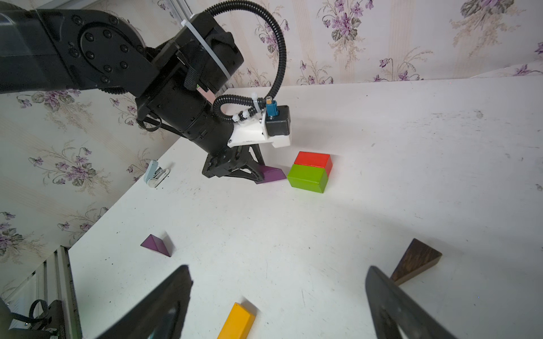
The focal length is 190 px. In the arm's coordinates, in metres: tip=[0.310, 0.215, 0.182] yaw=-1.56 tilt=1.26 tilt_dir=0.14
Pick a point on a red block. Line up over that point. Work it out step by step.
Red block: at (319, 160)
Spot straight below the gripper: (333, 326)
Gap right in the image ≈ 0.025 m (as if seen from straight overhead; perspective puts the point's pixel left of the landing spot)
Gap up in the image ≈ 0.207 m
Image right, in the arm's axes = (cos(yaw), sin(yaw)) = (cos(-1.56), sin(-1.56)) = (0.011, -1.000)
Image up, in the arm's axes = (-sin(yaw), cos(yaw)) = (1.000, 0.011)
Move = gap right × image right + gap up × image up = 0.025 × (0.011, -1.000) + 0.207 × (1.000, 0.011) = (0.207, -0.023) m
Goal = tip + move = (0.310, 0.215) + (0.207, -0.023) = (0.517, 0.192) m
Length of the move = √(0.207² + (-0.023)²) = 0.208 m
Lined up already (within 0.02 m)? 0.208 ≥ 0.02, so no
